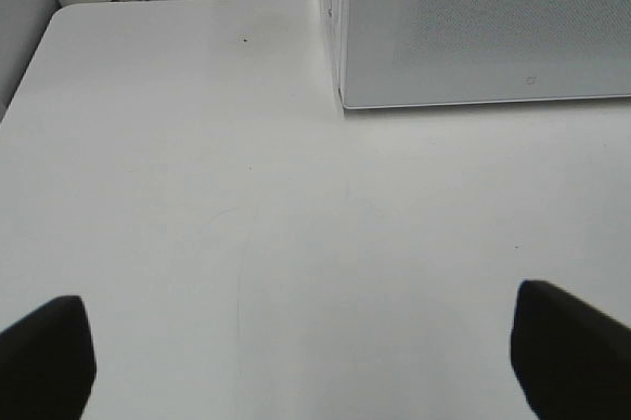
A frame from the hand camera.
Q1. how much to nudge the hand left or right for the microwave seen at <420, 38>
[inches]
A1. 4.2 in to the right

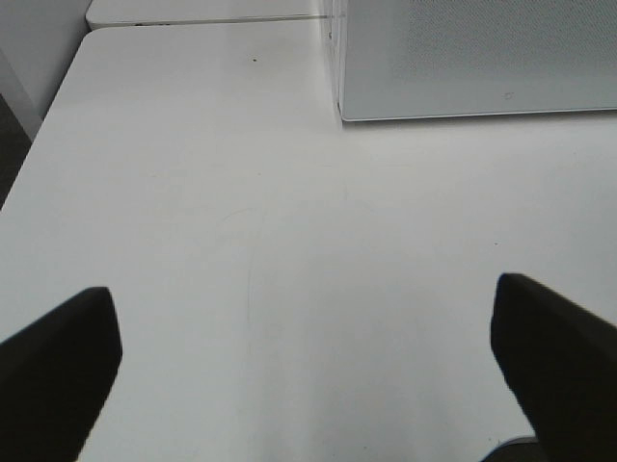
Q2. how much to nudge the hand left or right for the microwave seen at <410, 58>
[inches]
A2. 4.2 in to the right

